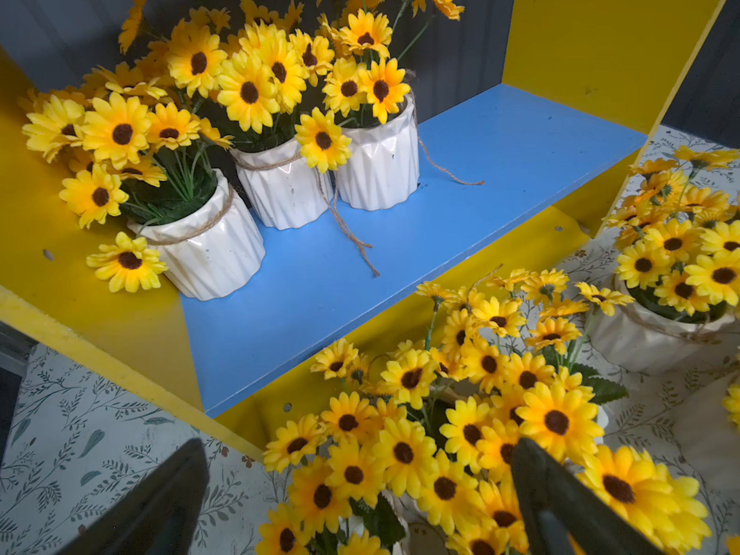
Query: Tell me how far the end effector's fingertips are from the blue board at x=513, y=140. Answer in centimeters. A rough figure will do.
Result: Approximately 38 cm
